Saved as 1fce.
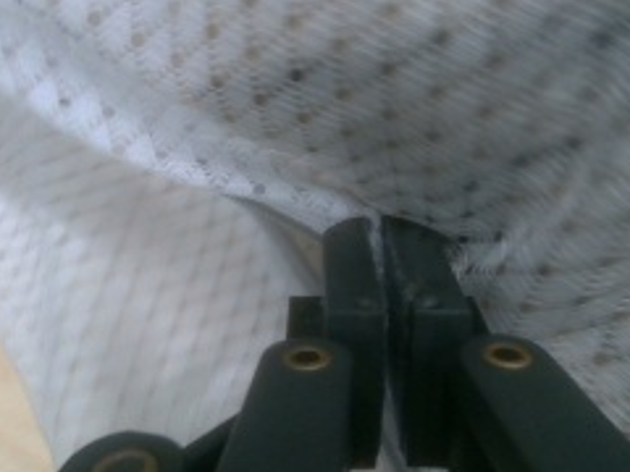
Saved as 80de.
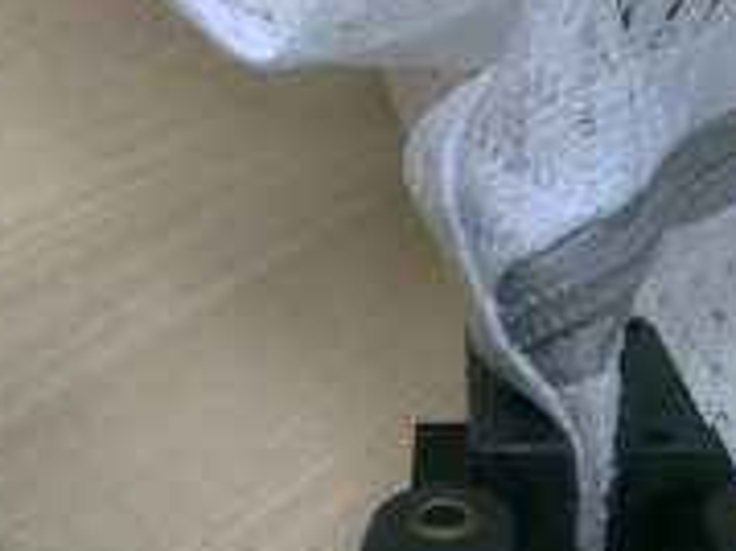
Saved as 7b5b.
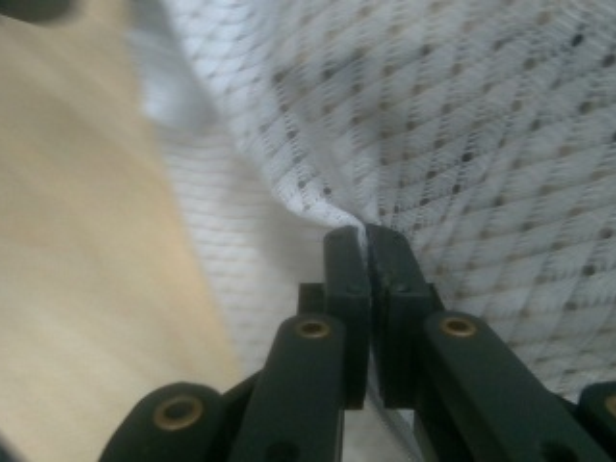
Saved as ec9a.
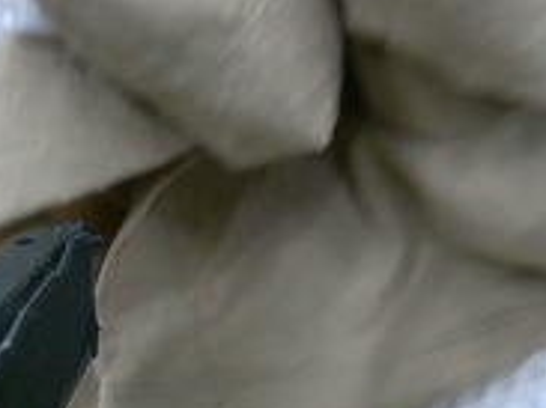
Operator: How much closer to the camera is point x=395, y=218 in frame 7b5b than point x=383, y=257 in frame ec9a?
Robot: 2.2 cm.
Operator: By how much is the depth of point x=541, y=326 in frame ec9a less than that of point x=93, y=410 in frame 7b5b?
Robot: 2.7 cm.
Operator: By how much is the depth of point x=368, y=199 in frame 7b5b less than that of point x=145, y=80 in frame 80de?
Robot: 8.9 cm.
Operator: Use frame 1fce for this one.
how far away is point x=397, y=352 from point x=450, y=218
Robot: Approx. 2.8 cm.
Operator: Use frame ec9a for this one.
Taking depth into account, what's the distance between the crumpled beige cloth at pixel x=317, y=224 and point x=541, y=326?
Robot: Approx. 5.2 cm.
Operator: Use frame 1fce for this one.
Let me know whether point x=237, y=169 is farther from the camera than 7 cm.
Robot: Yes.
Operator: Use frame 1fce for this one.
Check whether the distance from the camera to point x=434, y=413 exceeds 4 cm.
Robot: Yes.
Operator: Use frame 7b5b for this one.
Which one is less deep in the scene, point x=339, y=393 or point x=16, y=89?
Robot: Point x=339, y=393.
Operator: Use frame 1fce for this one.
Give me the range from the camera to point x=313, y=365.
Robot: Approx. 6.9 cm.
